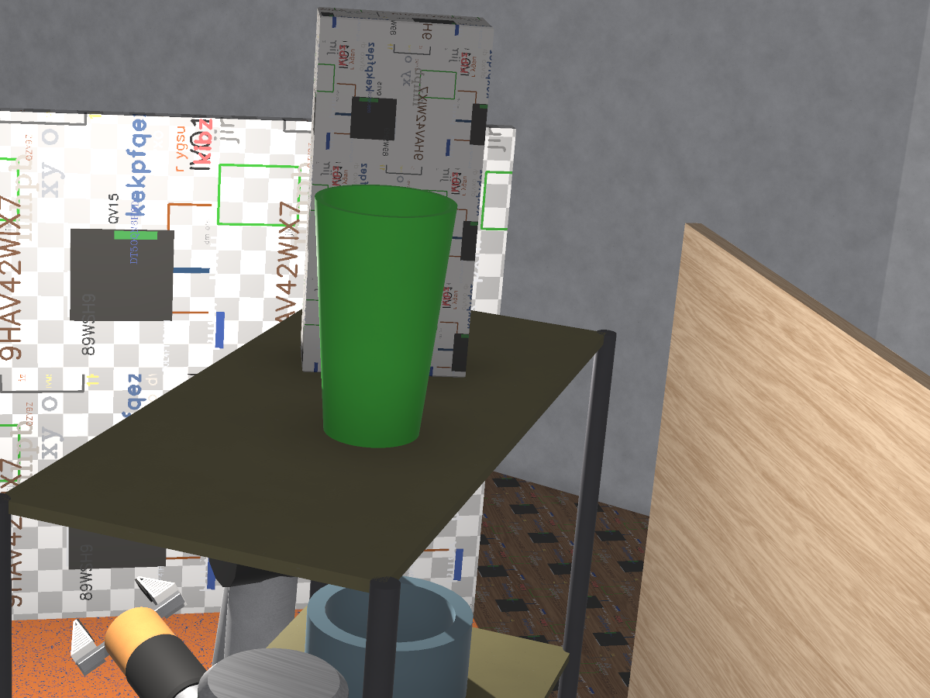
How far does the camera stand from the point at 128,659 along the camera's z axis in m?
1.54

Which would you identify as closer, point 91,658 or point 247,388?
point 247,388

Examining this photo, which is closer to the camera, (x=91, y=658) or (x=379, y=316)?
(x=379, y=316)

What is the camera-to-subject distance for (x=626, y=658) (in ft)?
11.57

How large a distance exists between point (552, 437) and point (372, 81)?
11.700 ft

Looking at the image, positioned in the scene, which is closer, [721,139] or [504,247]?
[504,247]

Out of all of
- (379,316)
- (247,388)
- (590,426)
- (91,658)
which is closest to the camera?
(379,316)

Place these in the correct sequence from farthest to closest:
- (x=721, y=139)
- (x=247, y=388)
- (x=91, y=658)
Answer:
1. (x=721, y=139)
2. (x=91, y=658)
3. (x=247, y=388)

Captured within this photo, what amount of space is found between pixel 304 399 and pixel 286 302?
103.4cm

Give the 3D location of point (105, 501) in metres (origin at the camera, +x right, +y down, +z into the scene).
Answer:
(-0.149, 0.063, 0.690)

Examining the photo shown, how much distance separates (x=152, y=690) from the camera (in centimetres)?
149.8

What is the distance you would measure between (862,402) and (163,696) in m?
0.69

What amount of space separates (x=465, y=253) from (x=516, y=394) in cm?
7.7

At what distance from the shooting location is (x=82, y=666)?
5.174 feet

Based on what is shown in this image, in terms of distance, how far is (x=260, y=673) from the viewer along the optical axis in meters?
0.74

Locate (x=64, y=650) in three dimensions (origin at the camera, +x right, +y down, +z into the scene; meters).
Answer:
(-0.442, 0.333, 1.838)

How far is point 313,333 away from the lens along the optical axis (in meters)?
0.86

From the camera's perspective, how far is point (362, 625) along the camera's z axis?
1.00 m

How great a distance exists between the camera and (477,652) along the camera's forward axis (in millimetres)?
1026

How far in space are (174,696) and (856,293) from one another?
8.792 feet

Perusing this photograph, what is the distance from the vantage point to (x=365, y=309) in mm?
745

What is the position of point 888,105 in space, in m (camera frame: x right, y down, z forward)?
(0.947, -0.545, 3.719)

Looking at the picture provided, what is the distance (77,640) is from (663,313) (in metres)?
2.70
